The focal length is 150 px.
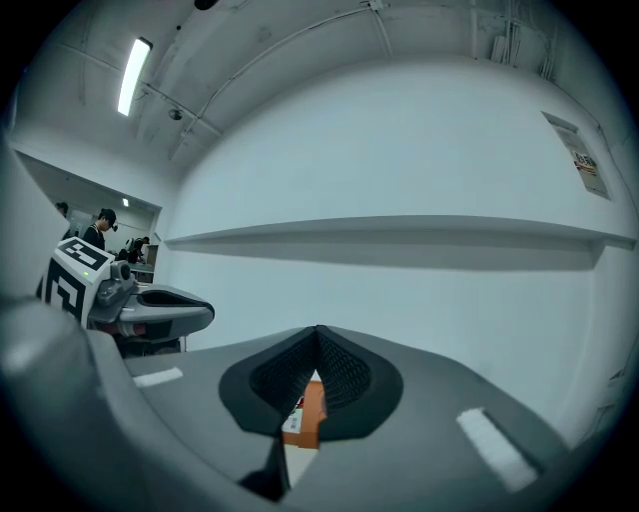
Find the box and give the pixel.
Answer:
(308, 411)

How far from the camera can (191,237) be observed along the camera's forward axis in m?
1.297

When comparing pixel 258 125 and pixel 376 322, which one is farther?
pixel 258 125

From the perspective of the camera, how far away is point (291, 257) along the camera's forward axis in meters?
0.795

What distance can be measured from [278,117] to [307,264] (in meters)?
1.177

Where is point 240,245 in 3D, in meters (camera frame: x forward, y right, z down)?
(1.024, -0.583, -0.065)

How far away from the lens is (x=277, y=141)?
829 millimetres

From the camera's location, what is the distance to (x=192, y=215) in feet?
4.294

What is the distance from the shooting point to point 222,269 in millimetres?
1089

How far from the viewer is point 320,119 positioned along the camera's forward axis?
695 millimetres

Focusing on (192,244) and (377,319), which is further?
(192,244)

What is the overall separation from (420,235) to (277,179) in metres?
0.731

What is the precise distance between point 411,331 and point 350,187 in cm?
59.5

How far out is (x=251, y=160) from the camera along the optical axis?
0.921 m

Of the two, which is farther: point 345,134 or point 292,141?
point 292,141

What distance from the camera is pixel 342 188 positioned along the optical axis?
0.544 meters

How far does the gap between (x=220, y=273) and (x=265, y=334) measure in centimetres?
65.4

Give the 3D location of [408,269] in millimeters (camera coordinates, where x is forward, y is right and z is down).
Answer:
(536, 345, 59)
